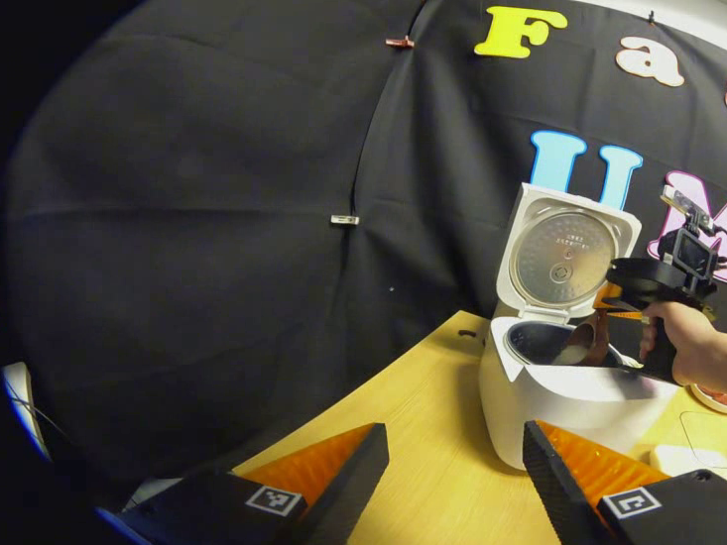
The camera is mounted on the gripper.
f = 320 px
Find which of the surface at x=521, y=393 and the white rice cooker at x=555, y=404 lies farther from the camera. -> The surface at x=521, y=393.
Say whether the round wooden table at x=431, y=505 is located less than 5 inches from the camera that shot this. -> No.
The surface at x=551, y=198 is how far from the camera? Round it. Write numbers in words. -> Sixteen inches.
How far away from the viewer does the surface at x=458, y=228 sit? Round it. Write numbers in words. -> Thirty-five inches.
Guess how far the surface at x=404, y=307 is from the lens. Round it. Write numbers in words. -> Forty-one inches.
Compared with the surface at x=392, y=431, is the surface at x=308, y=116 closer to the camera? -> No.
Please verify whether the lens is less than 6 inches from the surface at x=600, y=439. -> No.
